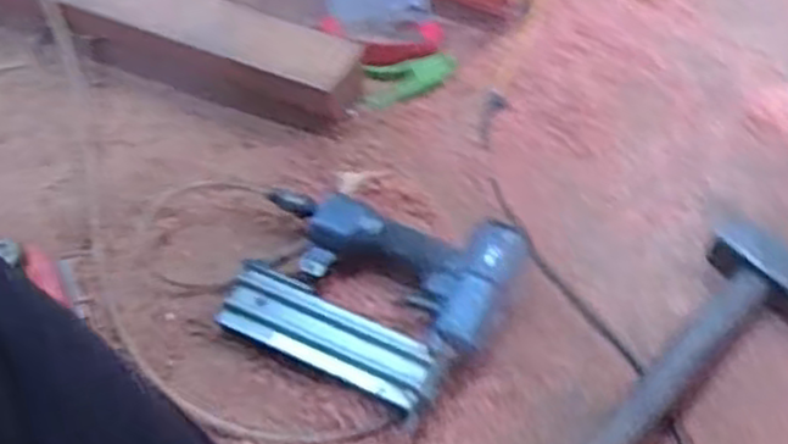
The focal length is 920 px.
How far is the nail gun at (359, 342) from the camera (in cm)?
88.5
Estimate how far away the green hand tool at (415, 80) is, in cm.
109.8
